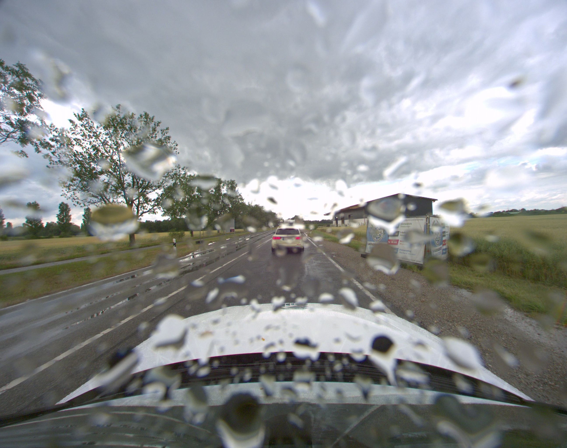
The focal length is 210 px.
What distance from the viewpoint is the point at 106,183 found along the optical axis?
1800 cm

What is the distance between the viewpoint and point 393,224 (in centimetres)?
908

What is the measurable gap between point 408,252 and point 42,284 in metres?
12.8

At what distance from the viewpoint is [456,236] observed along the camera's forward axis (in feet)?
33.5

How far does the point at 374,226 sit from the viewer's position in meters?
10.2

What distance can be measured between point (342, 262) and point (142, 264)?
8851 millimetres

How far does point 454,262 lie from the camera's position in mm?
8728

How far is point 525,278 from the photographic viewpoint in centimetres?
608

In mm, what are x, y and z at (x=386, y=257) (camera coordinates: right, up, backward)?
(4364, -1493, -9326)

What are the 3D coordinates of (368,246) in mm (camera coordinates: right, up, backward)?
(3995, -1175, -10462)

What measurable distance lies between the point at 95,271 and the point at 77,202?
16407 millimetres

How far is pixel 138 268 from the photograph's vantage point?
8742mm

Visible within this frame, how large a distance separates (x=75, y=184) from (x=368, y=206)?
222 feet

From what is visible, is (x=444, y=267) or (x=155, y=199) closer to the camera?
(x=444, y=267)

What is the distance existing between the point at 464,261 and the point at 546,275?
2634 millimetres

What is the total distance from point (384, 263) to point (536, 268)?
165 inches

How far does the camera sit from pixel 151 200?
21.8m

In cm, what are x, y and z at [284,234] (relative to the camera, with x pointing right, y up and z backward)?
(-17, -62, -1104)

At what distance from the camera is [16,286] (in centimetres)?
672

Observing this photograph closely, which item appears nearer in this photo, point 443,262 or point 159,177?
point 443,262

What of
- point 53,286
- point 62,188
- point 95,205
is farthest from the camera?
point 95,205

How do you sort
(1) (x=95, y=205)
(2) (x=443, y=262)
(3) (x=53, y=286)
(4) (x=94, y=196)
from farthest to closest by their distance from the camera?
(1) (x=95, y=205), (4) (x=94, y=196), (2) (x=443, y=262), (3) (x=53, y=286)

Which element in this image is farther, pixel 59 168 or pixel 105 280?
pixel 59 168
